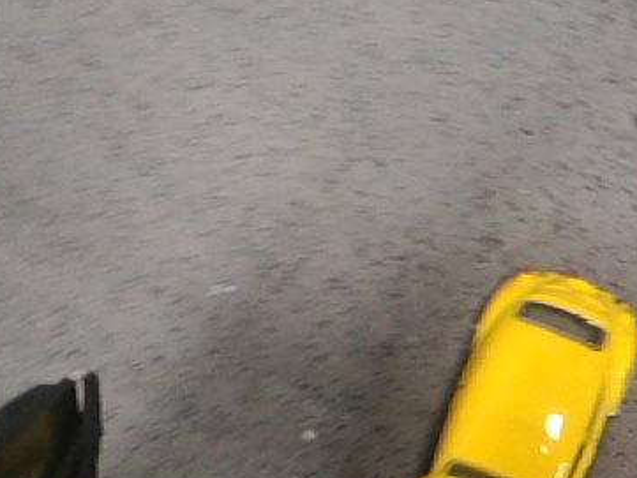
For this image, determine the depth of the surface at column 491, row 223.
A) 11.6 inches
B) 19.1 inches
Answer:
A
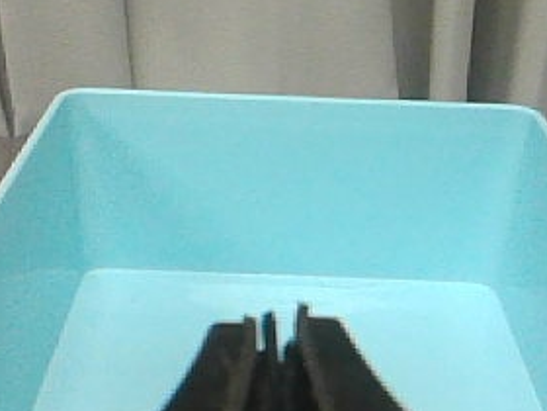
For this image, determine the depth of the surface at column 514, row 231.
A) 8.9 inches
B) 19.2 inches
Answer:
B
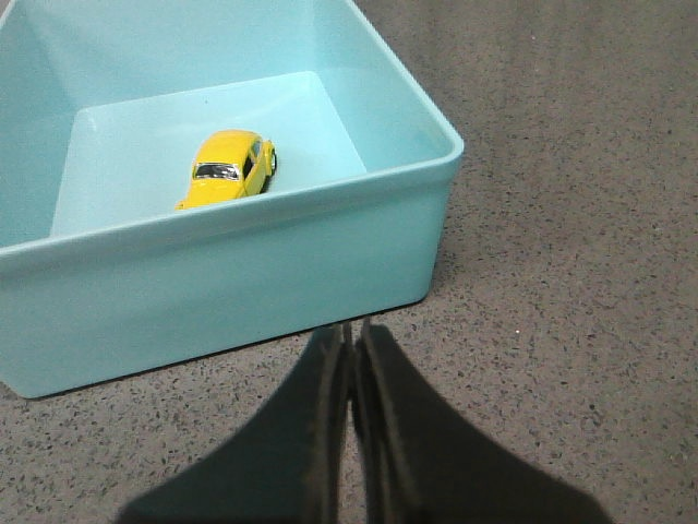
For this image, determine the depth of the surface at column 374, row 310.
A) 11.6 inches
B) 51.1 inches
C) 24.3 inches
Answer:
A
